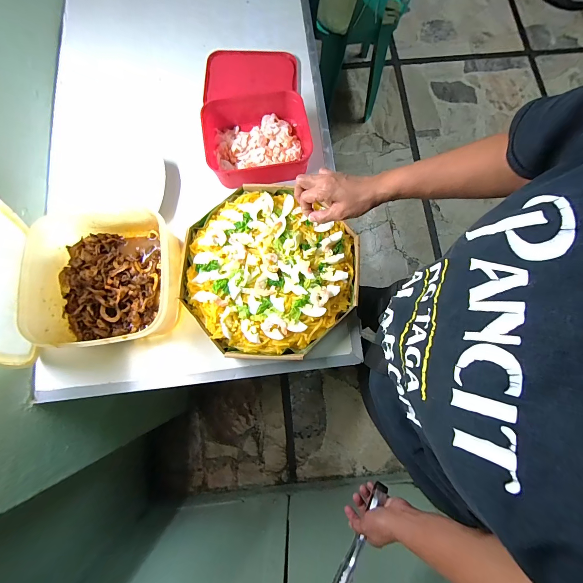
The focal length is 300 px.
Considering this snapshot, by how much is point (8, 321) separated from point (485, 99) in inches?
75.88

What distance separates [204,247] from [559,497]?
498 millimetres

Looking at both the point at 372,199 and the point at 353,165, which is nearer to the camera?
the point at 372,199

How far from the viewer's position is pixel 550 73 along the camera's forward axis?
138.4 centimetres

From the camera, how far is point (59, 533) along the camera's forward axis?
857 mm

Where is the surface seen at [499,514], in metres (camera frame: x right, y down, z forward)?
(0.120, 0.127, 0.172)

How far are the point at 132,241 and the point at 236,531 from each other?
2.800 ft

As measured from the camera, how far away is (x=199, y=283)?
506 millimetres

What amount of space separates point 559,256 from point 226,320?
420 millimetres

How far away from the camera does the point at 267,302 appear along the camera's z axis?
50.0 centimetres

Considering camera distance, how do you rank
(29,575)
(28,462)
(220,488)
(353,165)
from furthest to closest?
(353,165) → (220,488) → (29,575) → (28,462)

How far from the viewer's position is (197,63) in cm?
67.4

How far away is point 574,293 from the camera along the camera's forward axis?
0.537ft

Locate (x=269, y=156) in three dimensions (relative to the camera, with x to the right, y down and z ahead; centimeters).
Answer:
(-4.4, -27.3, 58.5)

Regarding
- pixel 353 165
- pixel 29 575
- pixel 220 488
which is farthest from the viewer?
pixel 353 165

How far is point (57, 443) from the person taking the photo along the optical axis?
1.816ft

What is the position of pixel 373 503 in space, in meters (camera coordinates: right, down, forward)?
(0.140, 0.355, 0.512)

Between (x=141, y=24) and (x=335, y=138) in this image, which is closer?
(x=141, y=24)

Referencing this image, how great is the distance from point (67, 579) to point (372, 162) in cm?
171.3

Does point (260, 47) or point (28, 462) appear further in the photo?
point (260, 47)

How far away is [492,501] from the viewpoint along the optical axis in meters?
0.175

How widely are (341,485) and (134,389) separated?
89.9cm

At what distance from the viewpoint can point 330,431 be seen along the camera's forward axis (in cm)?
117.7
